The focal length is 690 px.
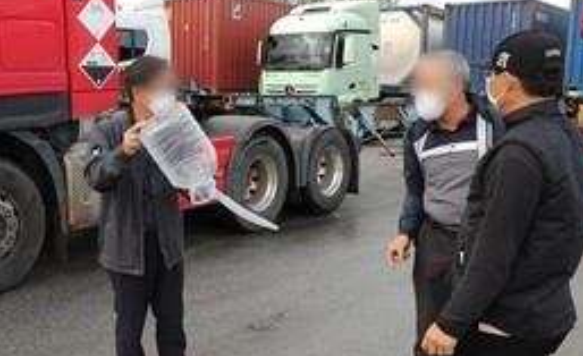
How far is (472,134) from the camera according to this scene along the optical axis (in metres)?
2.90

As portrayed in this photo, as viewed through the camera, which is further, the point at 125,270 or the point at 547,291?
the point at 125,270

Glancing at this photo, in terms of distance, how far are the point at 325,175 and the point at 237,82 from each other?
3.65 m

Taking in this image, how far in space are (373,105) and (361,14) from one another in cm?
159

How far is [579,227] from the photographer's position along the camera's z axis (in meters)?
2.12

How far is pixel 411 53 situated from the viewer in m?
17.0

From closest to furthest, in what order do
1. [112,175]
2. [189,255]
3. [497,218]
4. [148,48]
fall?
[497,218]
[112,175]
[189,255]
[148,48]

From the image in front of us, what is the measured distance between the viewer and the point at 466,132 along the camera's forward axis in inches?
115

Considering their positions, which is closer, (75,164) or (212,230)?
(75,164)

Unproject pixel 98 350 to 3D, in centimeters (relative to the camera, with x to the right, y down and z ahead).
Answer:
(-107, 96, 374)

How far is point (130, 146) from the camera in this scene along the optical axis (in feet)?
8.41

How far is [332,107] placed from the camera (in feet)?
30.5

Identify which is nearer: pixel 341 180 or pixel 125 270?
pixel 125 270

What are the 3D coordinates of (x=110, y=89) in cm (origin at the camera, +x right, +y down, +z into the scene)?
(-133, -65, 491)

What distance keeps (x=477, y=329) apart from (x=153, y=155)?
1.28m

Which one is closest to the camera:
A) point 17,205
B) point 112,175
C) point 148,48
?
point 112,175

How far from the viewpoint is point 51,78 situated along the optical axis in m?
4.43

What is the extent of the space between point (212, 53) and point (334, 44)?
187cm

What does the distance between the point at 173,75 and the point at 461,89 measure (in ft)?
3.64

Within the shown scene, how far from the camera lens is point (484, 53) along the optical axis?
1788 cm

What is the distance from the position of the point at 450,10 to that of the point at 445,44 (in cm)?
85

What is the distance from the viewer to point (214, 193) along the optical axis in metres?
2.85

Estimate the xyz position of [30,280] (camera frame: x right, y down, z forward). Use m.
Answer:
(-1.89, 0.75, 4.79)
